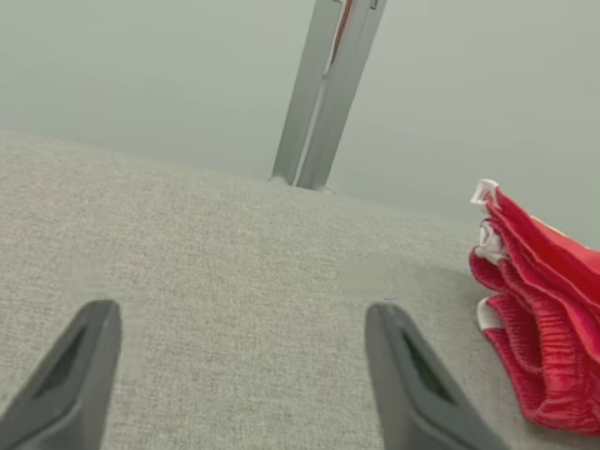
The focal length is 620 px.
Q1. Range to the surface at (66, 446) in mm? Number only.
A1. 74

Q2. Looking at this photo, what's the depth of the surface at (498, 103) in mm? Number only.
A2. 817

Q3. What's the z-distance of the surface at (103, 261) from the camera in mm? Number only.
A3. 309

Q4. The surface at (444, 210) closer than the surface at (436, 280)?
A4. No

